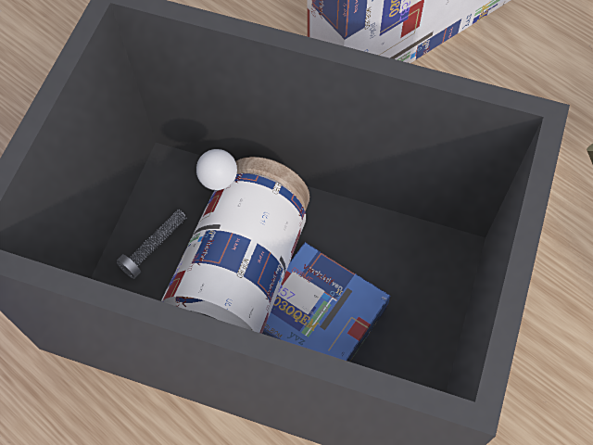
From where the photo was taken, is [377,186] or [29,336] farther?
[377,186]

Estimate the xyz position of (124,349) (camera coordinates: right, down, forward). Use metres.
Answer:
(-0.105, 0.078, 0.488)

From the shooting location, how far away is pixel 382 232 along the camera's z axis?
2.021 feet

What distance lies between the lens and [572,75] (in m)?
0.681

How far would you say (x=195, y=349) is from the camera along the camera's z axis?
0.428 m

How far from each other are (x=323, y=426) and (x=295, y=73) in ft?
0.726

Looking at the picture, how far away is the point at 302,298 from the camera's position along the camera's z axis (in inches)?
22.29

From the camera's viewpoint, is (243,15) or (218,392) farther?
(243,15)

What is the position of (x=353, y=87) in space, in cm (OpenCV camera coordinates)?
(3.5, -8.4, 49.8)

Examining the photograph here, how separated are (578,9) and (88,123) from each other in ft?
1.471

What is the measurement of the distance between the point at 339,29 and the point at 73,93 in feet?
0.668

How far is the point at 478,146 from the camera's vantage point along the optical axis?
0.509m

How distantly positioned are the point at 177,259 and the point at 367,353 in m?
0.160

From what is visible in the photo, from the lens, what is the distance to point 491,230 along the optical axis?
1.904 ft

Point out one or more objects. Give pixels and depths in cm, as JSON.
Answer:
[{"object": "jar", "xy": [243, 246], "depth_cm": 51.9}, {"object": "bolt", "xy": [149, 245], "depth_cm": 60.0}]

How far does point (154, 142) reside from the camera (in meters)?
0.650

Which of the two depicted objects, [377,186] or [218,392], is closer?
[218,392]

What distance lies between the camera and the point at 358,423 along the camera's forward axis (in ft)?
1.494
